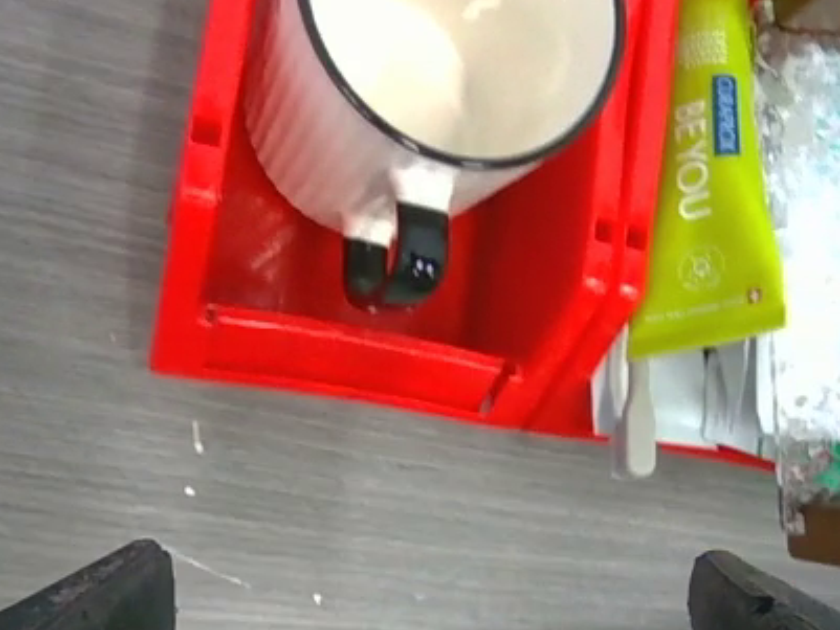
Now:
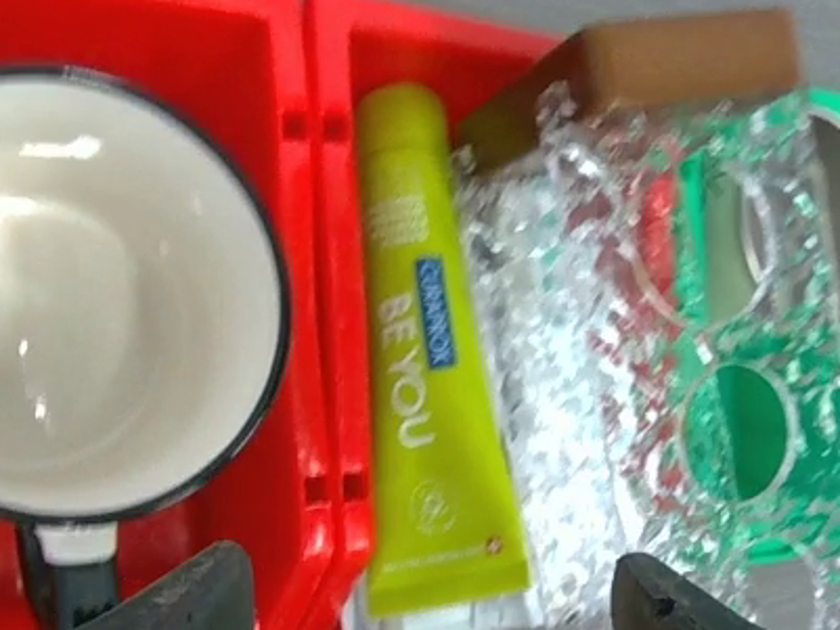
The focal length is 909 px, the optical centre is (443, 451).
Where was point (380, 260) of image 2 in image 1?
[682, 75]
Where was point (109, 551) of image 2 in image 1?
[445, 210]
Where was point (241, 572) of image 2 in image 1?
on the gripper
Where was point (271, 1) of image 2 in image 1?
out of view
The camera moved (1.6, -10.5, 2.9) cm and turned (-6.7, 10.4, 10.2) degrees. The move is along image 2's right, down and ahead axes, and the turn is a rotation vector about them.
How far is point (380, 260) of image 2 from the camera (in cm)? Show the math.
Match in image 1: (682, 75)
Lens distortion: small
Without the rotation = (682, 75) rotated by (6.7, -10.4, -10.2) degrees = (440, -69)
Disparity in y = -69 - 260 = -329 px
Pixels from centre = -69 - 451 = -520 px
Depth = (focal length * move down - pixels from centre * move ahead) / disparity = (909 * (-10.5) - (-520) * 2.9) / (-329) = (-9544.5 - (-1508)) / (-329) = -8036.5 / (-329) = 24.4 cm
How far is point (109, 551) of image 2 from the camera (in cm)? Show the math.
Match in image 1: (445, 210)
Lens distortion: small
Without the rotation = (445, 210) rotated by (6.7, -10.4, -10.2) degrees = (220, 105)
Disparity in y = 105 - 551 = -446 px
Pixels from centre = 105 - 451 = -346 px
Depth = (focal length * move down - pixels from centre * move ahead) / disparity = (909 * (-10.5) - (-346) * 2.9) / (-446) = (-9544.5 - (-1003.4)) / (-446) = -8541.1 / (-446) = 19.2 cm
